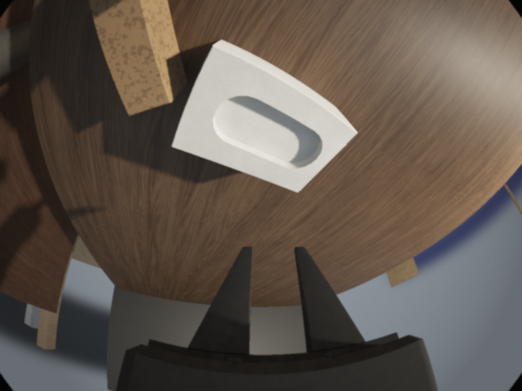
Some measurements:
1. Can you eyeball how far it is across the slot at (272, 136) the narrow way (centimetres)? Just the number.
3
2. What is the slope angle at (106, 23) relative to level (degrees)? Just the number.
0
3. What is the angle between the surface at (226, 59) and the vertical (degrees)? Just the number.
90
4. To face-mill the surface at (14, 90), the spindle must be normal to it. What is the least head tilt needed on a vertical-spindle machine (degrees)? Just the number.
90
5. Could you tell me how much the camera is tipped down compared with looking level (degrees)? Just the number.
40
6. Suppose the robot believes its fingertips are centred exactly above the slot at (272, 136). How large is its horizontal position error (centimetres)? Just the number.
5
